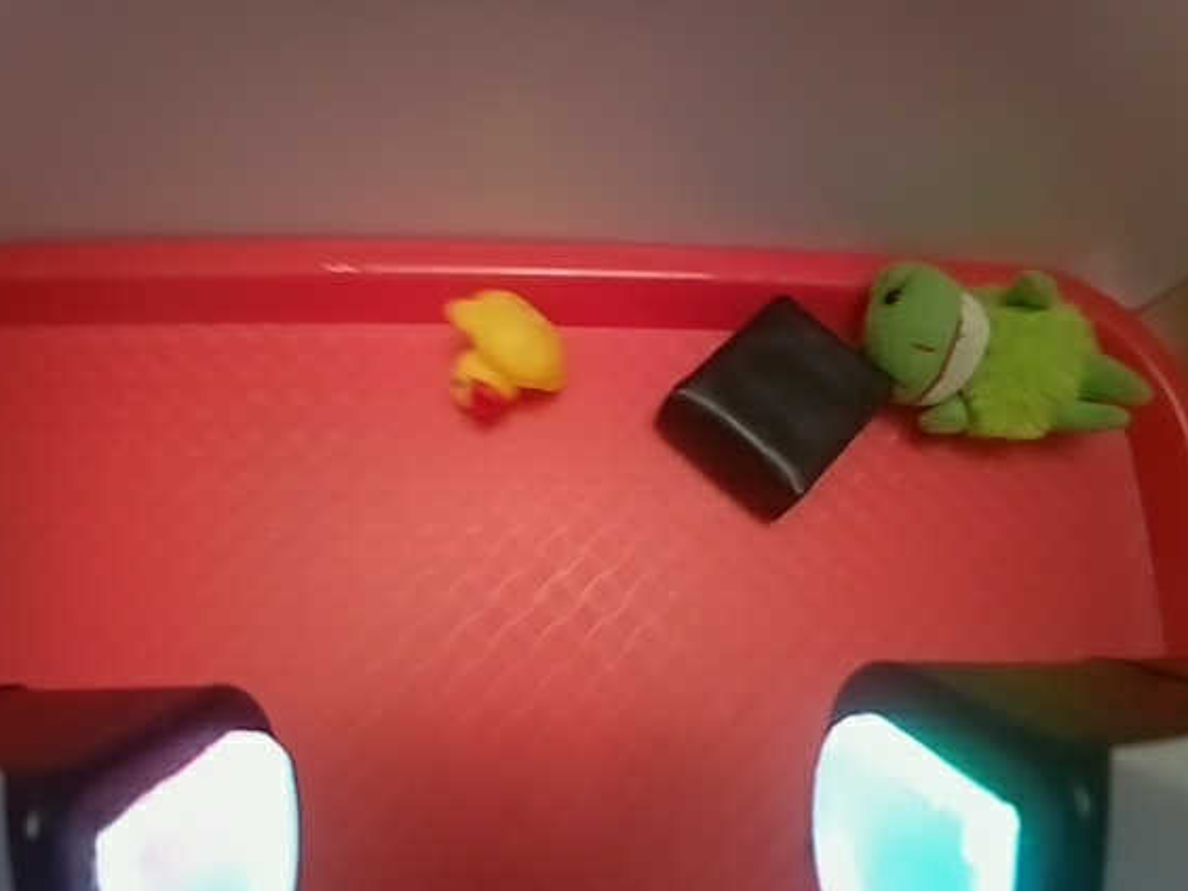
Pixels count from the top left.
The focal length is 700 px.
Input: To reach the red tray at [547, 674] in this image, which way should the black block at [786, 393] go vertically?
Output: down
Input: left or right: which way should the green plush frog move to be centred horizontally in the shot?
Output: left
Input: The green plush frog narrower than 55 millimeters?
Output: yes
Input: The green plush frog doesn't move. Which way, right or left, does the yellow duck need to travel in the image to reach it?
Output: right
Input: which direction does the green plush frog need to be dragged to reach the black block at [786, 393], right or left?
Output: left
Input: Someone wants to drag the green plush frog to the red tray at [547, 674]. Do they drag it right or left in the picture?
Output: left
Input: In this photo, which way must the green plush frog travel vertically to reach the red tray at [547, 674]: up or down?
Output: down
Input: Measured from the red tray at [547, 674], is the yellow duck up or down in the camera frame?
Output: up
